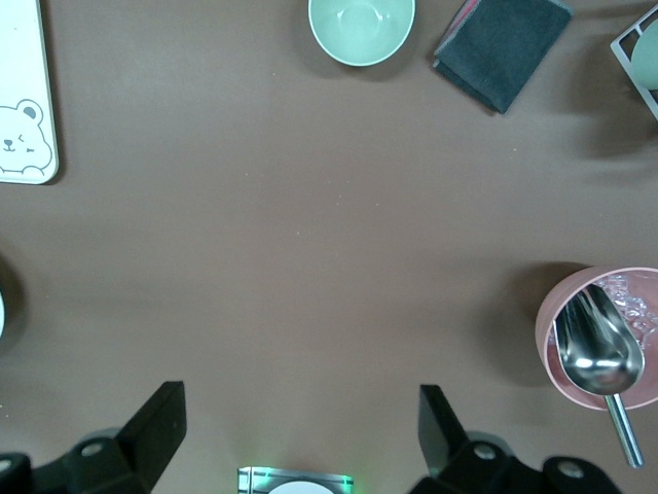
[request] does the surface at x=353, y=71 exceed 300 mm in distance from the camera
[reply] yes
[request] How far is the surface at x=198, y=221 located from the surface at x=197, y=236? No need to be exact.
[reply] about 2 cm
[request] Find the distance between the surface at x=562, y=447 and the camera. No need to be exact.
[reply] about 64 cm
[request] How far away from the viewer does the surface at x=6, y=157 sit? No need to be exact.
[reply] about 55 cm
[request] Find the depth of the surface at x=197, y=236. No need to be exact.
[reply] about 57 cm
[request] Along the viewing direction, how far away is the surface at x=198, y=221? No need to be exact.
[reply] about 57 cm
